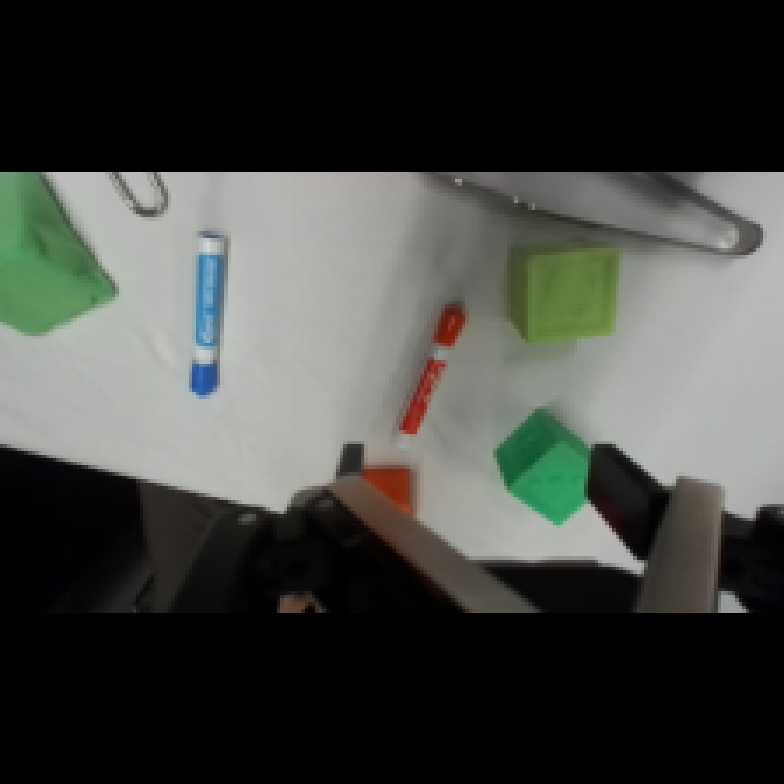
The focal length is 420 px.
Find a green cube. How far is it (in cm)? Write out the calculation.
Pixel: (544, 467)
Opposite edges: (514, 435), (583, 504)
Span in pixels = √((583 - 514)² + (504 - 435)²) = 98 px
Physical span ≈ 7.2 cm
Distance from the camera = focal length · physical span / span in pixels = 420 · 7.2 / 98 = 30.9 cm
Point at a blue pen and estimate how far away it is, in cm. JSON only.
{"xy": [208, 313], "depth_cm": 29.9}
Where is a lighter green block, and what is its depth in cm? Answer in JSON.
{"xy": [565, 292], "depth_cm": 26.0}
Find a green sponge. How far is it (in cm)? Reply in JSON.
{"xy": [43, 264], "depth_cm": 27.0}
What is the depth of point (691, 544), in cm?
8.7
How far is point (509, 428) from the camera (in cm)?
35.4
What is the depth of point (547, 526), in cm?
39.5
